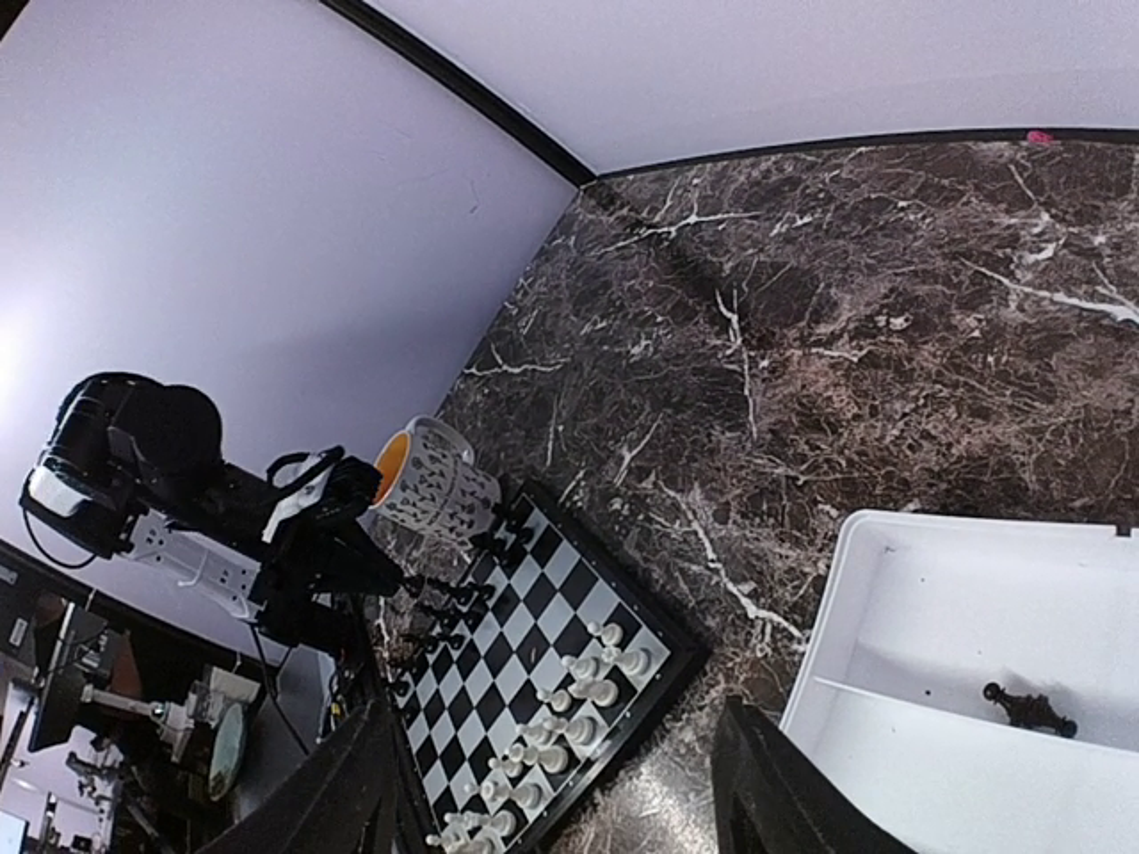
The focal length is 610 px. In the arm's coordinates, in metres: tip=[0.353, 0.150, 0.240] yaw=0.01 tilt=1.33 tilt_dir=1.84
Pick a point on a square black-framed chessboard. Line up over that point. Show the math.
Square black-framed chessboard: at (465, 707)
Going straight down, the gripper lands at: (926, 786)
Offset right in the image ≈ -0.346 m
Offset up in the image ≈ 0.135 m
Image right, in the arm's axes = (cos(yaw), sin(yaw)) = (cos(0.01), sin(0.01)) = (1.000, 0.010)
Image up, in the arm's axes = (-sin(yaw), cos(yaw)) = (-0.010, 1.000)
Move = offset right × image right + offset up × image up = -0.346 × (1.000, 0.010) + 0.135 × (-0.010, 1.000) = (-0.347, 0.132) m
Goal = tip + move = (0.353, 0.150) + (-0.347, 0.132) = (0.006, 0.282) m
Length of the move = √((-0.347)² + 0.132²) = 0.371 m
Lined up before moving (within 0.02 m)? 0.371 ≥ 0.02, so no
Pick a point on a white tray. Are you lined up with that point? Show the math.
White tray: at (944, 605)
Going straight down, the gripper lands at: (926, 786)
Offset right in the image ≈ 0.032 m
Offset up in the image ≈ 0.080 m
Image right, in the arm's axes = (cos(yaw), sin(yaw)) = (cos(0.01), sin(0.01)) = (1.000, 0.010)
Image up, in the arm's axes = (-sin(yaw), cos(yaw)) = (-0.010, 1.000)
Move = offset right × image right + offset up × image up = 0.032 × (1.000, 0.010) + 0.080 × (-0.010, 1.000) = (0.031, 0.080) m
Goal = tip + move = (0.353, 0.150) + (0.031, 0.080) = (0.384, 0.230) m
Length of the move = √(0.031² + 0.080²) = 0.086 m
Lined up (within 0.02 m)? 0.086 ≥ 0.02, so no
